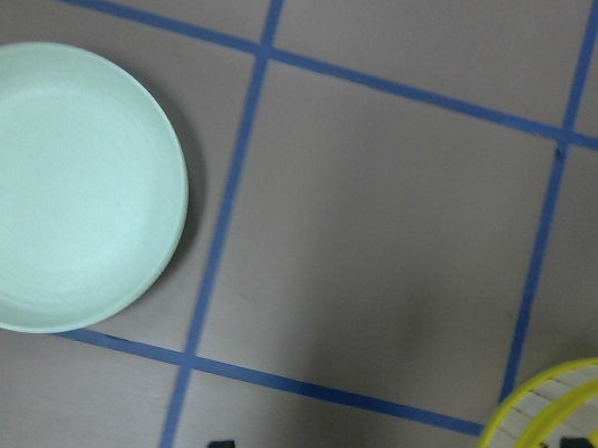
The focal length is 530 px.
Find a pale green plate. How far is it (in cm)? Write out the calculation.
Position in the image: (85, 168)
Opposite edges: (86, 51), (86, 324)
Apparent size = 324 − 51 = 273 px
True size ≈ 19.5 cm
Depth = focal length × true size ÷ apparent size = 530 × 19.5 ÷ 273 = 37.9 cm
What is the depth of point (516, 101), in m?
0.422
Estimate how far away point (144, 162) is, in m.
0.396
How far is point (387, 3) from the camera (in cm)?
41.8
